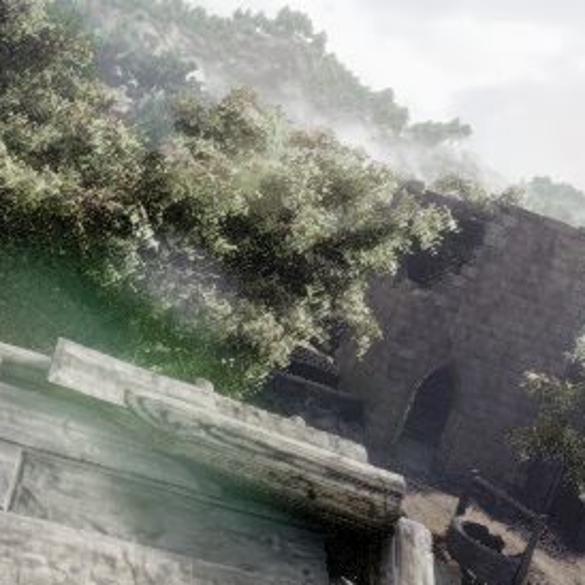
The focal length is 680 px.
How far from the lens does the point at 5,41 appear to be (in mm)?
16143

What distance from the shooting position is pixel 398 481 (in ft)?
15.1

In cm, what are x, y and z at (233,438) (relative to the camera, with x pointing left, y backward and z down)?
(39, -446, 91)

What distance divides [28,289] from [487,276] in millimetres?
17542

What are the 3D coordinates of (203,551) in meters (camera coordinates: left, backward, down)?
(0.54, -4.13, 1.49)

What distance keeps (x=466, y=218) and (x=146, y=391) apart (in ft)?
68.5

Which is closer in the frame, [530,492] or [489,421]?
[489,421]

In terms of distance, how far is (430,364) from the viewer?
2444 cm

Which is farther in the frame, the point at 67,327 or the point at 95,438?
the point at 67,327

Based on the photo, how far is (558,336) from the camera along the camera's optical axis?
25080 millimetres

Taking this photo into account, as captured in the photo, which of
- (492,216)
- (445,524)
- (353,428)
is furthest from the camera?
(492,216)

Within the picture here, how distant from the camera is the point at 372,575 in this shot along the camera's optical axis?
4.40 metres

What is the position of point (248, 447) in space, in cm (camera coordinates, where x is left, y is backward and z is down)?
(30, -446, 96)

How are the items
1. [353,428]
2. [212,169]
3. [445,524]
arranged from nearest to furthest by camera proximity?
1. [212,169]
2. [445,524]
3. [353,428]

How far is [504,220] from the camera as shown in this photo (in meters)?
24.0

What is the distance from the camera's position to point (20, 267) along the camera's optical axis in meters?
10.5

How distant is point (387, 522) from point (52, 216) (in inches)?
235

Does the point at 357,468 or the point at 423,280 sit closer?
the point at 357,468

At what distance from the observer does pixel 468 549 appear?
18.1 m

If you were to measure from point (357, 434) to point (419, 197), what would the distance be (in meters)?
9.46

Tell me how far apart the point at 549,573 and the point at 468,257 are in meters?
12.1

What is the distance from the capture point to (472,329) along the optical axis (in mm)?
24488

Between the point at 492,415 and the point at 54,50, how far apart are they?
18.7 m
